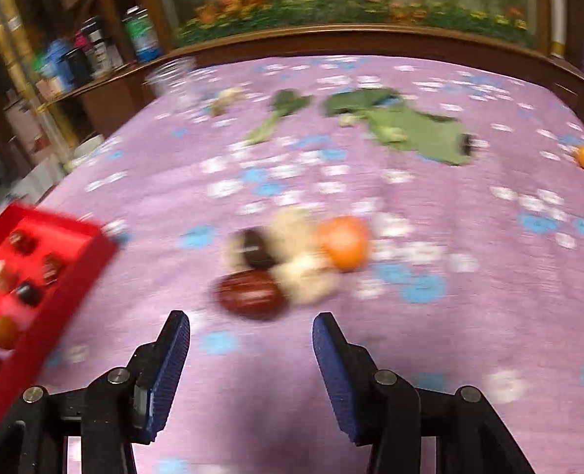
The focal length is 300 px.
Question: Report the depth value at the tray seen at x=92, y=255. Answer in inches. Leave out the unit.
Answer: 8.6

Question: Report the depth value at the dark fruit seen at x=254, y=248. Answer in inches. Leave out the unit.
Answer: 7.3

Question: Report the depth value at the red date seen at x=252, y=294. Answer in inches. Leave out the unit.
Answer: 6.9

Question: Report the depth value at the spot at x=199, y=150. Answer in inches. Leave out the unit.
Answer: 13.9

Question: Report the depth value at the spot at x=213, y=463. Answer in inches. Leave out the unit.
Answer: 4.9

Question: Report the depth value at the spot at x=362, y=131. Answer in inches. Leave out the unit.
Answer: 13.0

